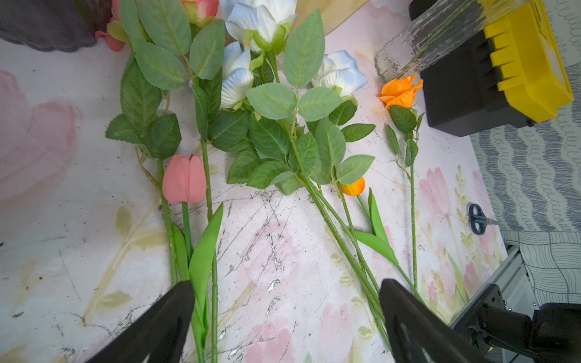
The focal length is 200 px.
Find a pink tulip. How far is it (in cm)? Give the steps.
Pixel: (184, 179)
Endpoints: (184, 156), (184, 202)
Size in pixels = 202 - 156 = 46 px
Actual size ≈ 3.9 cm
Distance = focal length · actual size / size in pixels = 200 · 3.9 / 46 = 17.0 cm
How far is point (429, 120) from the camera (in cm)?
47.1
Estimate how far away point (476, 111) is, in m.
0.387
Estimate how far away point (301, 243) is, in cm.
26.3
